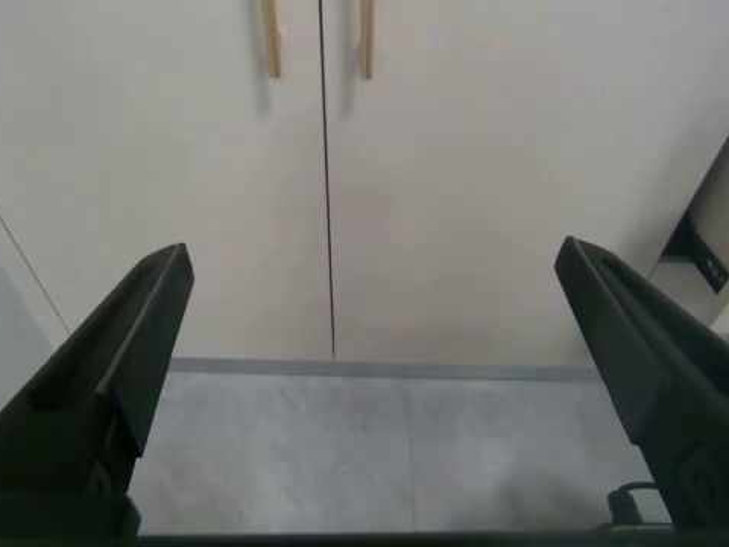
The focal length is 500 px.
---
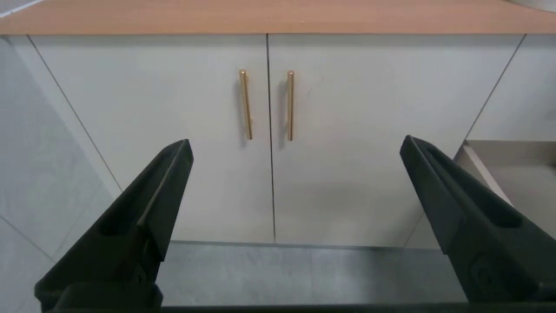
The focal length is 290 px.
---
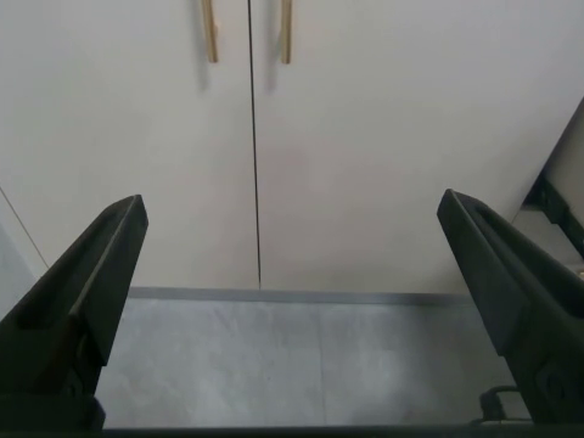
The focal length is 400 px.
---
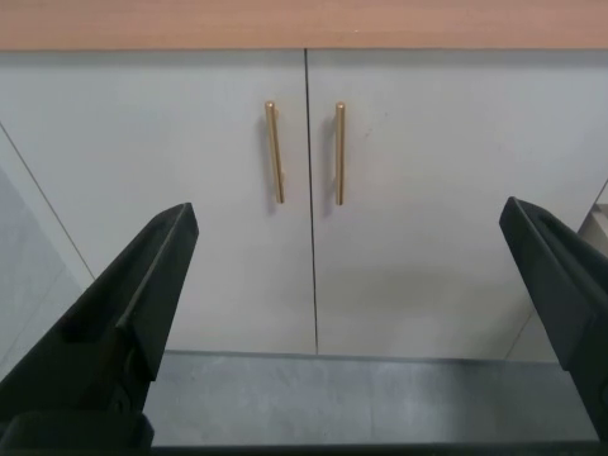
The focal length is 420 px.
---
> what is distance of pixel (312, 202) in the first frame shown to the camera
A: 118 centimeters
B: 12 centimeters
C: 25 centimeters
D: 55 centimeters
D
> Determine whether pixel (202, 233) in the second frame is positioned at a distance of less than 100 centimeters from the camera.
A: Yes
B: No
A
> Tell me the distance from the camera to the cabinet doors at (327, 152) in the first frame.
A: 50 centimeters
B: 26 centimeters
A
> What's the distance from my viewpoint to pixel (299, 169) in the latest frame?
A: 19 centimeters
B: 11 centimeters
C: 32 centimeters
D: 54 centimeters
D
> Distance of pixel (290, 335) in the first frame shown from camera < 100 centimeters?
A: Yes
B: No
A
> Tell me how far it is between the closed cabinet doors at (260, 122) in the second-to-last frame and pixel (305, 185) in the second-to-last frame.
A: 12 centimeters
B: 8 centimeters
A
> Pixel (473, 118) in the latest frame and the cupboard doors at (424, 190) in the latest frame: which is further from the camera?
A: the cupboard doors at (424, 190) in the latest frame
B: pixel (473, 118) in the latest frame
A
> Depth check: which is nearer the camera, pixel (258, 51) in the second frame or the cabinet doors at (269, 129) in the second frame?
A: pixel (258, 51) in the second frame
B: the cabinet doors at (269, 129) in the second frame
A
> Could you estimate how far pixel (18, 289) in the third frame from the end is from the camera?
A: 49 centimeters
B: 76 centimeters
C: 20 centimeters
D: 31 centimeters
A
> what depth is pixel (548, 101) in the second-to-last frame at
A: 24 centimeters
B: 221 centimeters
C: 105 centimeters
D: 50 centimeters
D
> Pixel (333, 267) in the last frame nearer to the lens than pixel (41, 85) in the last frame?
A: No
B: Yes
A
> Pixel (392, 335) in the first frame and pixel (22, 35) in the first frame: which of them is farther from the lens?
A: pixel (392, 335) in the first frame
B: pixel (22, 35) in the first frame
A
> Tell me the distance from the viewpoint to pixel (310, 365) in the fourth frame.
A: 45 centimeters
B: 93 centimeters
B
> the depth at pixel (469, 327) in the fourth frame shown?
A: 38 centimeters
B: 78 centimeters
B
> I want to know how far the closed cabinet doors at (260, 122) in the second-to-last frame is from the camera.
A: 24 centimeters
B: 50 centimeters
B
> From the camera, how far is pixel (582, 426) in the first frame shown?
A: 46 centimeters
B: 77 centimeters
B
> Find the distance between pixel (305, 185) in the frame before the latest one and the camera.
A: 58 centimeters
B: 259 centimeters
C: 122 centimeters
A
